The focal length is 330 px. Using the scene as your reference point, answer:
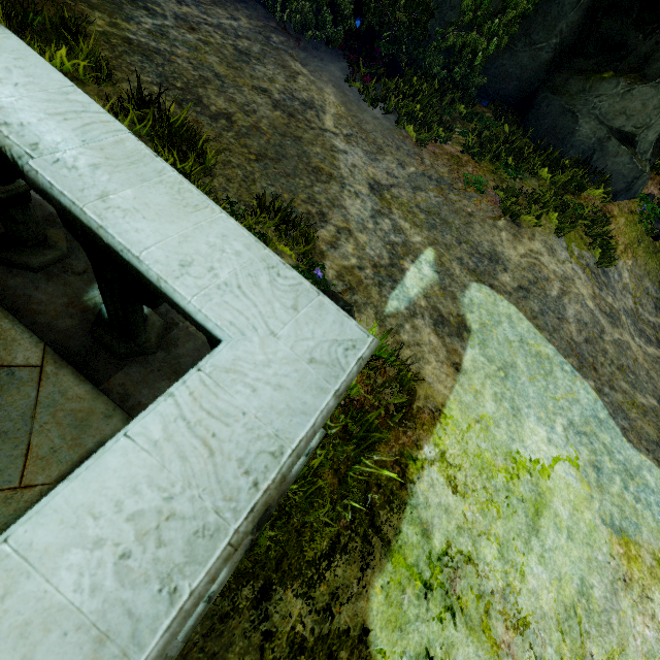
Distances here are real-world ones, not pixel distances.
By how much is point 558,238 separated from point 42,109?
320 inches

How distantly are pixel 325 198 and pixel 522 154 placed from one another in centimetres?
548

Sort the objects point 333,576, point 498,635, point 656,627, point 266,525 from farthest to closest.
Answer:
point 656,627 > point 498,635 > point 333,576 > point 266,525

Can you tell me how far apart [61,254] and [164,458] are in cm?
150

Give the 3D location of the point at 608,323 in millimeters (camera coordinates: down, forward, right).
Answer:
(-124, 6113, 5168)

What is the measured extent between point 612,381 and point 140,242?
674cm

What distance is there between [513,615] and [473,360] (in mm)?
2428

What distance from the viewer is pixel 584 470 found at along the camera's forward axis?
12.7 feet

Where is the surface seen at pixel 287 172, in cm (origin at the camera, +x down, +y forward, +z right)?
(-210, 440, -57)

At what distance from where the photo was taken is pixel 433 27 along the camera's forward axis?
24.7 ft

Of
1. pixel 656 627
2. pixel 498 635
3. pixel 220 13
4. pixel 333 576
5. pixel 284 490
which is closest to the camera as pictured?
pixel 284 490

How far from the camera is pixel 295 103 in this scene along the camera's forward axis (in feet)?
18.3

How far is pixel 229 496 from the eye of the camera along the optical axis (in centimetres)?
54

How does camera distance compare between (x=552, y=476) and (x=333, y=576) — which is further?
(x=552, y=476)

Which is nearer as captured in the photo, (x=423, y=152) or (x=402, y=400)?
(x=402, y=400)

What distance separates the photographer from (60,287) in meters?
1.48

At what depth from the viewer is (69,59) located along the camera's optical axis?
10.7 feet

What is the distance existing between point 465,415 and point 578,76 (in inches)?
345

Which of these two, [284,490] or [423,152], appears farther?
[423,152]

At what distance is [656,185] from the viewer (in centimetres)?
873

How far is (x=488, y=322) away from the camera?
4.71 metres

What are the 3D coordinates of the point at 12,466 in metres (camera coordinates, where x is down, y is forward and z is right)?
(0.46, 1.11, -1.07)

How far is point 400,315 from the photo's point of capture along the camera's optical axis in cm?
397
